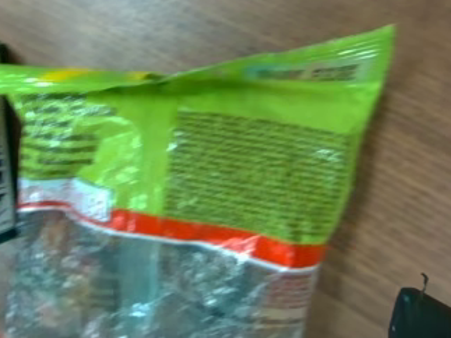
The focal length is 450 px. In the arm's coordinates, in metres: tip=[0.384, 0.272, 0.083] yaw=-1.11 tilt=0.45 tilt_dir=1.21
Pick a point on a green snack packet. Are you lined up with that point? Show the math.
Green snack packet: at (187, 166)
Spot straight below the gripper: (228, 231)
Gap right in the image ≈ -0.014 m
Gap up in the image ≈ 0.021 m
Image right, in the arm's axes = (cos(yaw), sin(yaw)) = (cos(-1.11), sin(-1.11)) = (0.445, -0.896)
Image up, in the arm's axes = (-sin(yaw), cos(yaw)) = (0.896, 0.445)
Move = gap right * image right + gap up * image up = -0.014 * (0.445, -0.896) + 0.021 * (0.896, 0.445) = (0.013, 0.022) m
Goal = tip + move = (0.384, 0.272) + (0.013, 0.022) = (0.397, 0.294) m
Length of the move = sqrt(0.013^2 + 0.022^2) = 0.026 m
Lined up (within 0.02 m)? 0.026 >= 0.02, so no
